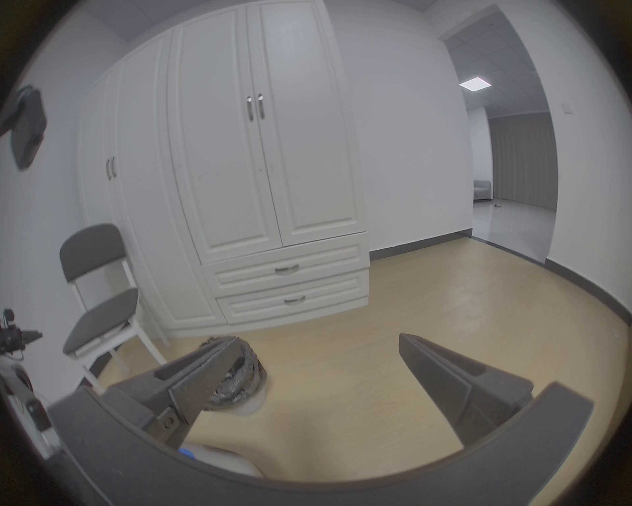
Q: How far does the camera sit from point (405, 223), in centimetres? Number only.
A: 141.2
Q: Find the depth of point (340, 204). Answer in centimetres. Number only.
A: 72.3
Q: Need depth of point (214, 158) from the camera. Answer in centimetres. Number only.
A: 57.0
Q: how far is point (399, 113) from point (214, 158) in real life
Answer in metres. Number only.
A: 1.398
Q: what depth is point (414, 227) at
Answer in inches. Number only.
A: 56.7
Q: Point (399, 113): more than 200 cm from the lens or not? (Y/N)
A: N
